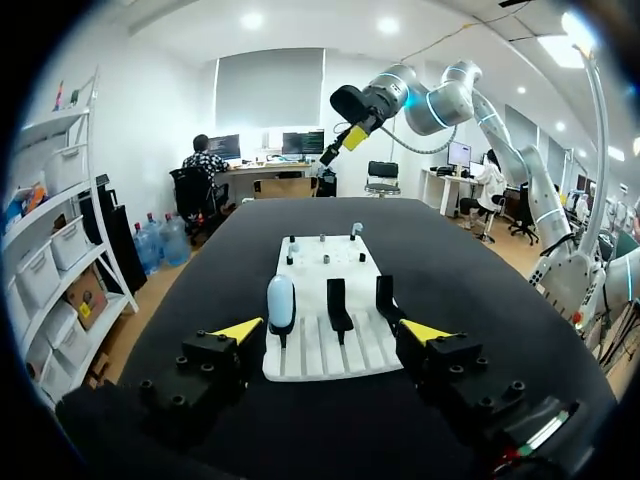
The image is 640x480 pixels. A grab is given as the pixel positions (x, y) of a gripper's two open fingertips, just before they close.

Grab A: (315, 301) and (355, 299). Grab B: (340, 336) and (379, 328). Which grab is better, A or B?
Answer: A

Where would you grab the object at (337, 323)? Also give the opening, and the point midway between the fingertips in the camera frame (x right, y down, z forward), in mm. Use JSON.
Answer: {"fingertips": [[318, 319], [356, 315]], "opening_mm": 43, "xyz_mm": [8, 81, 223]}

